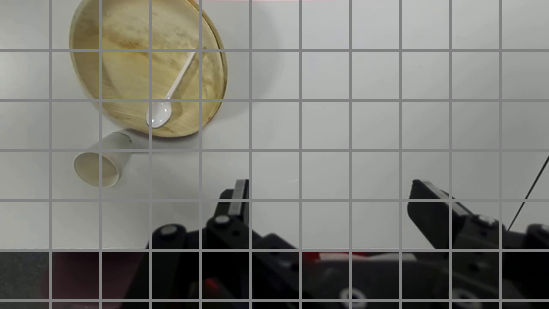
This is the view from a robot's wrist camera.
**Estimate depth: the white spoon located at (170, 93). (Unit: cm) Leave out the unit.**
50.7

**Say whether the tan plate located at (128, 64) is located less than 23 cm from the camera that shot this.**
no

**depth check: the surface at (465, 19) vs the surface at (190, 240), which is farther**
surface at (465, 19)

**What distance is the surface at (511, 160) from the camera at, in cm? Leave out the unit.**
60.7

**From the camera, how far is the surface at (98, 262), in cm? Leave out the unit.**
93.1

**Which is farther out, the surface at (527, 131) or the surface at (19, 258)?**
surface at (19, 258)

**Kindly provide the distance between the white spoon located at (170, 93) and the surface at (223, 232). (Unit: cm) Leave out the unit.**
44.9

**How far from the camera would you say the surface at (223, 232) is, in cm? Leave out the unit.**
10.7

